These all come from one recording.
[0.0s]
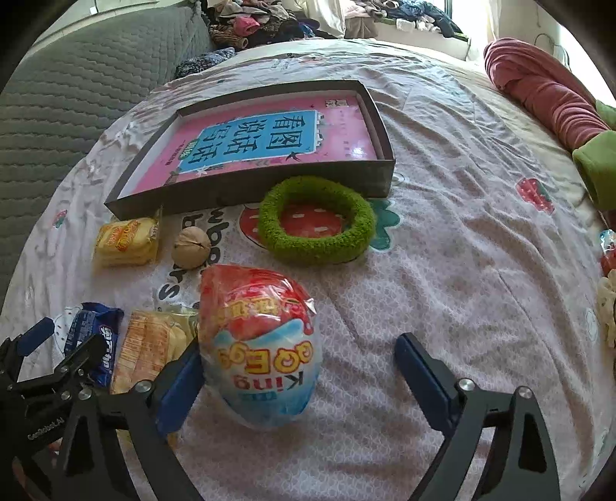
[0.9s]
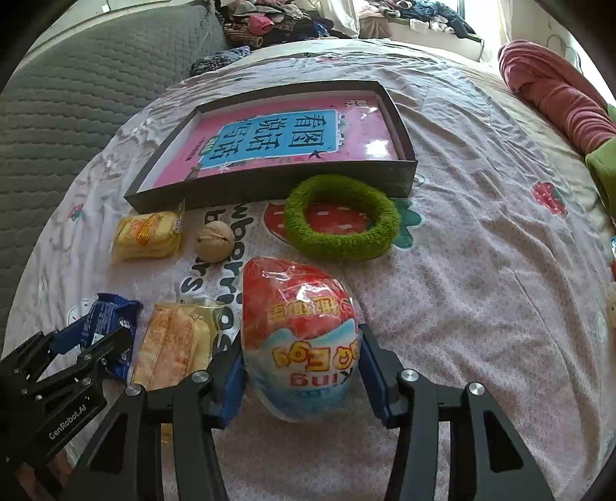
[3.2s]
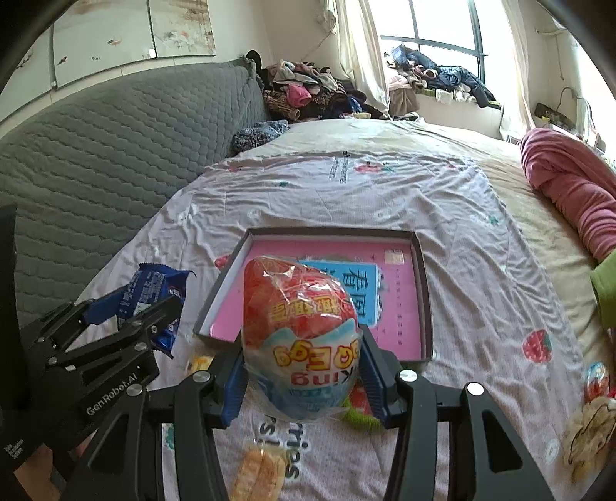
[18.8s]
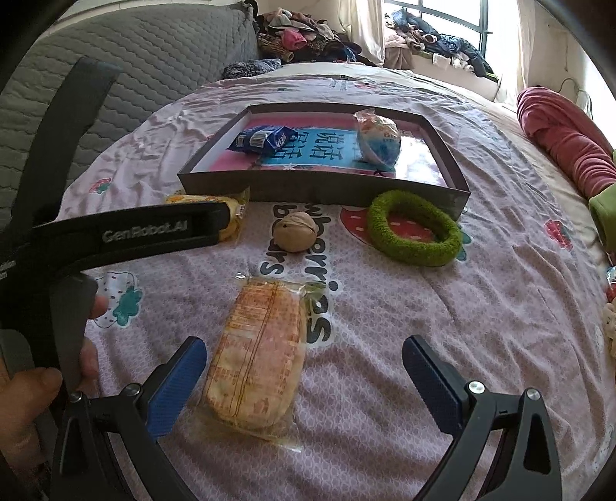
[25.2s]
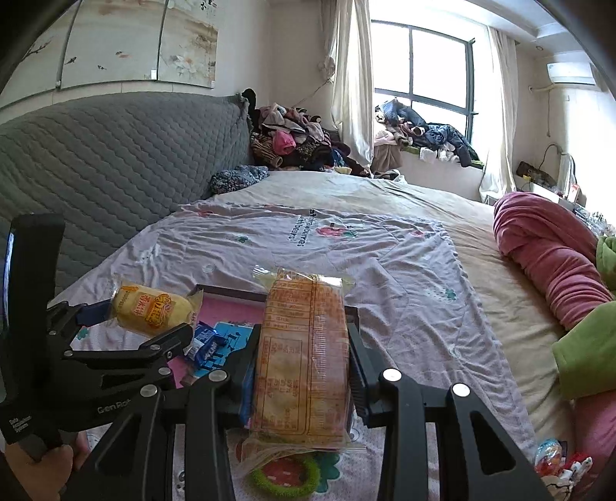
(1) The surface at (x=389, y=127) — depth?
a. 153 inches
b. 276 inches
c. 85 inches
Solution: c.
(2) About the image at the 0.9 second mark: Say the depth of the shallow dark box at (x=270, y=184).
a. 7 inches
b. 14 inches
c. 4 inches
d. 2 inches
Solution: a.
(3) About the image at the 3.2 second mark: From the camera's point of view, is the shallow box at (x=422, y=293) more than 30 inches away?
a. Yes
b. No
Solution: b.
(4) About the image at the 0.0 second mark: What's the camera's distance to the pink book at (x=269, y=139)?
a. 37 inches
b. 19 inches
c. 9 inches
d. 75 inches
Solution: c.
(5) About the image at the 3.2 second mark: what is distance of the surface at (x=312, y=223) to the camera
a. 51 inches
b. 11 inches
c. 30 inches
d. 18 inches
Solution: d.
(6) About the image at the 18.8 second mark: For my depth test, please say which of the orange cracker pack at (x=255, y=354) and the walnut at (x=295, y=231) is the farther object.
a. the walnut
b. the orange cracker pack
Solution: a.
